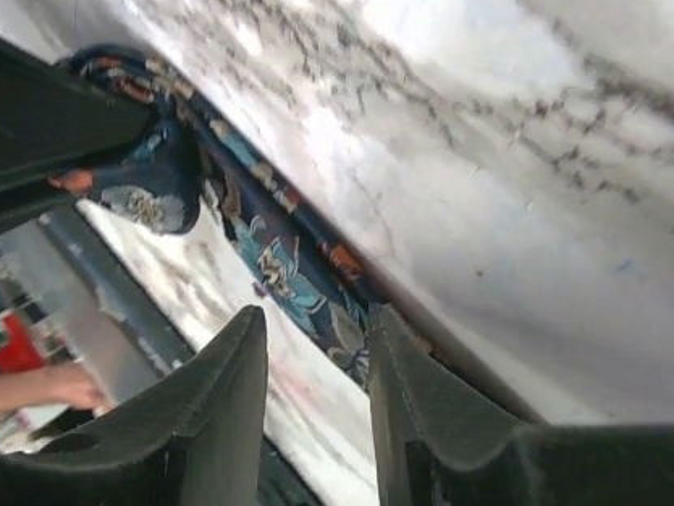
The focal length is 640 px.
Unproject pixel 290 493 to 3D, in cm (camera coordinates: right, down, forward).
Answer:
(-2.9, 14.6, 39.0)

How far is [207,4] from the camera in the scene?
155 millimetres

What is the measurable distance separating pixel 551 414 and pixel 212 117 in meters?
0.120

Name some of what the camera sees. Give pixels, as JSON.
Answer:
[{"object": "tie", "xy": [282, 267]}]

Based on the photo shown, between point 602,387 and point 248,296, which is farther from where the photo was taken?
point 248,296

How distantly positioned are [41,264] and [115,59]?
52.0 centimetres

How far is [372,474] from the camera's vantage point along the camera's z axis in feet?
0.851

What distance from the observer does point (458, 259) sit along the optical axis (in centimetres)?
13.9

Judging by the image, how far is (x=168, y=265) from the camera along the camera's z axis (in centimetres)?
31.3

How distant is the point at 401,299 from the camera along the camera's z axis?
166 millimetres

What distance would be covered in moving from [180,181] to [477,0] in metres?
0.112

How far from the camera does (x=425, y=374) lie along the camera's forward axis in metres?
0.099

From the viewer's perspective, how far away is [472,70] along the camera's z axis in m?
0.106

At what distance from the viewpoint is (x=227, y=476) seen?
0.092 m

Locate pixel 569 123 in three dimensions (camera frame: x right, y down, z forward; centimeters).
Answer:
(3.6, -2.0, 9.8)

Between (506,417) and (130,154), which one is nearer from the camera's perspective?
(506,417)

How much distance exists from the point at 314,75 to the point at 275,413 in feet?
0.703
